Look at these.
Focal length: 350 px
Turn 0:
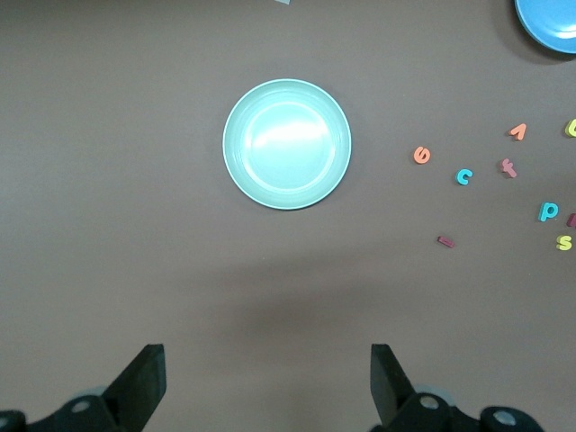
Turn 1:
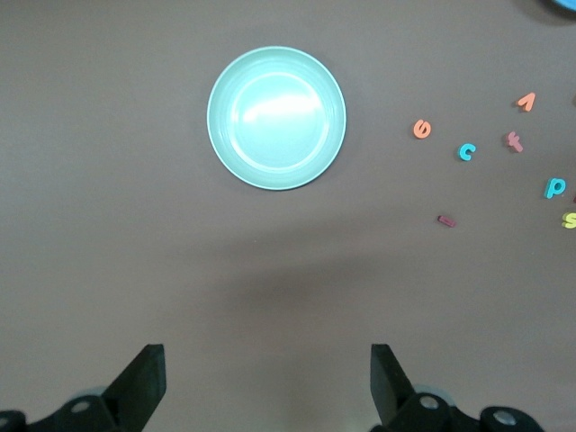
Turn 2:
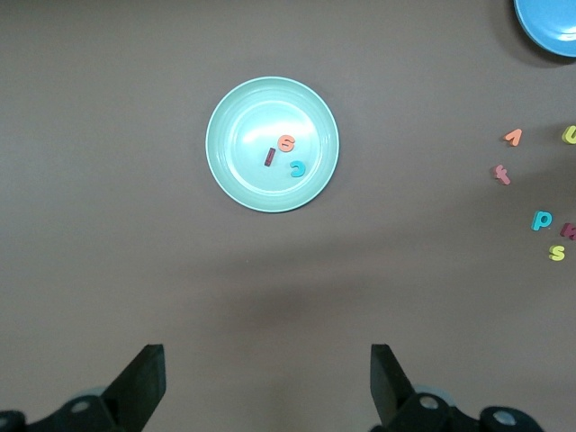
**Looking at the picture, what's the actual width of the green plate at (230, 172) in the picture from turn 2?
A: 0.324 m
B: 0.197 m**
B

